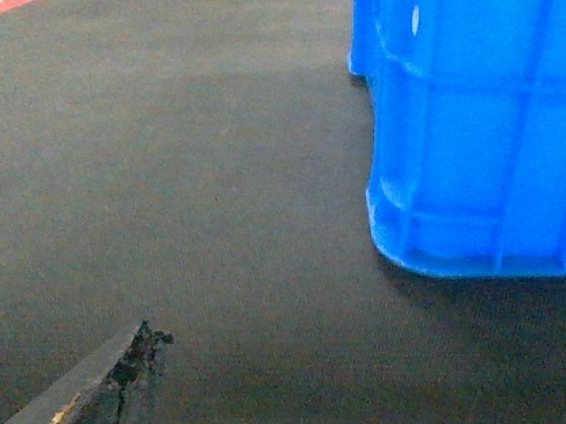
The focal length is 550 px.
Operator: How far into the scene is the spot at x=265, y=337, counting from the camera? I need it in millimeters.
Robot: About 223mm.
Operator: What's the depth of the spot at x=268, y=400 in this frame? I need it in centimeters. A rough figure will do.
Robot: About 21cm.
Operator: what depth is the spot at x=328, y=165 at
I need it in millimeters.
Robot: About 336mm.
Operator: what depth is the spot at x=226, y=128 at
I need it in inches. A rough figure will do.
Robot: About 15in.
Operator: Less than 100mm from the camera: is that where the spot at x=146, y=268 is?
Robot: Nope.
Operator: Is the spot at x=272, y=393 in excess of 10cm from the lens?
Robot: Yep.
